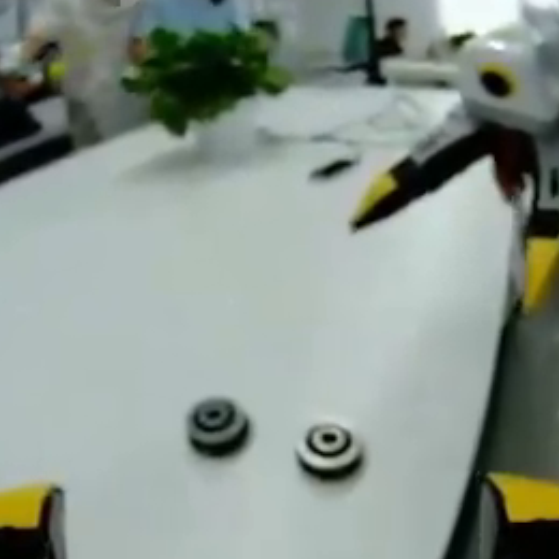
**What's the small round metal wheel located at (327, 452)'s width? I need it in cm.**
4.1 cm

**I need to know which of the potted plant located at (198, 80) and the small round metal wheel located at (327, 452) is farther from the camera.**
the potted plant

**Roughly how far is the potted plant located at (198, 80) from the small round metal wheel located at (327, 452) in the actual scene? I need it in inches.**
30.8 in

